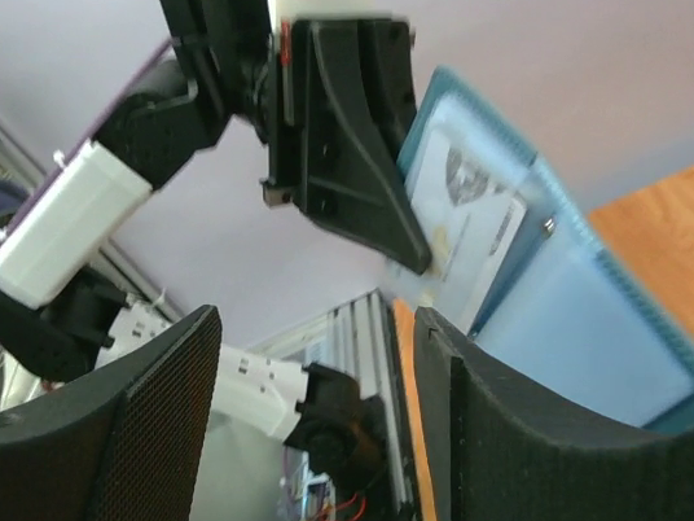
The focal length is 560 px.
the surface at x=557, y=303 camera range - 0.195 m
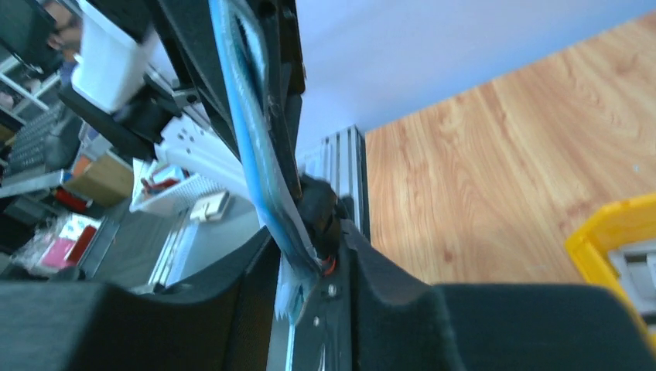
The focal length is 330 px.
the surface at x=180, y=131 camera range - 0.453 m
